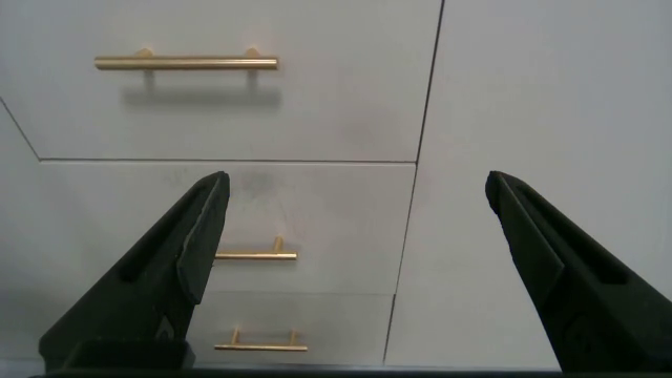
How far off is the surface at <666, 160> from whoever took this picture, in cm? Digits only. -> 39.5
is the surface at <86, 29> more distant from the lens than the surface at <601, 232>
Yes or no? -> no
What's the as-the-crow-flies distance from the surface at <666, 160> to the surface at <229, 64>, in cm? Digits only. -> 49.2
Which has the lower depth value, the surface at <517, 129> or the surface at <466, 229>? -> surface at <517, 129>
Give me the difference in range between the surface at <424, 337> and the surface at <229, 64>, the first being farther. Answer in cm. Digits only. -> 34.7
Distance between the surface at <517, 129> and the surface at <466, 229> please
Answer in cm. Digits only. -> 15.0
